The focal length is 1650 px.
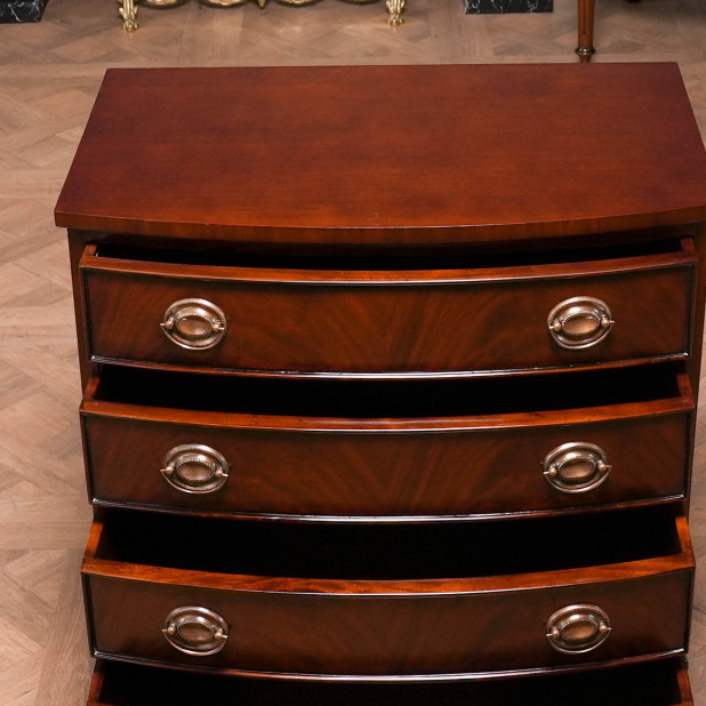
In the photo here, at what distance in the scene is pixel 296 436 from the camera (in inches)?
66.5

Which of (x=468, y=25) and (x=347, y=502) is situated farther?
(x=468, y=25)

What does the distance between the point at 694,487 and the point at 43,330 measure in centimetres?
121

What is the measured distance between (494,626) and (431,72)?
71 centimetres

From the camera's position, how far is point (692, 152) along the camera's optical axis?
1.80 m

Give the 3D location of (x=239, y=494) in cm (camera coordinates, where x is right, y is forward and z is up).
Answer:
(-12, 174, -15)

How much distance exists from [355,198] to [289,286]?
0.13 m

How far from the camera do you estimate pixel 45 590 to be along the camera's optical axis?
2.39 meters

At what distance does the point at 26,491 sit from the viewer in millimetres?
2584

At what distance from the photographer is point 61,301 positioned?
311 centimetres

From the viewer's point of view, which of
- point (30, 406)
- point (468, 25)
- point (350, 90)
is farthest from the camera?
point (468, 25)

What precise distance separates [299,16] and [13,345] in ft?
5.83

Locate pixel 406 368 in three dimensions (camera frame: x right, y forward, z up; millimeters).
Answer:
(55, 1698, -16)

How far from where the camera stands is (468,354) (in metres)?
1.69

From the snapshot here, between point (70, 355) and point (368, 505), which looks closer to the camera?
point (368, 505)

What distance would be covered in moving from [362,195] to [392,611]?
1.42 ft

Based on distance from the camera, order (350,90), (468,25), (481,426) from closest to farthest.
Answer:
(481,426)
(350,90)
(468,25)

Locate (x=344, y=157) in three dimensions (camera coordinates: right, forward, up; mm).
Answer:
(-9, 1812, 213)

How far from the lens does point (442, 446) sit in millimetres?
1686

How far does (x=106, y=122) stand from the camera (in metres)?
1.91

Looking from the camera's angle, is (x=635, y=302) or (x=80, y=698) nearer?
(x=635, y=302)

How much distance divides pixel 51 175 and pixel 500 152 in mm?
1948

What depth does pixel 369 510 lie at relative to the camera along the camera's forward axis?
1744 millimetres
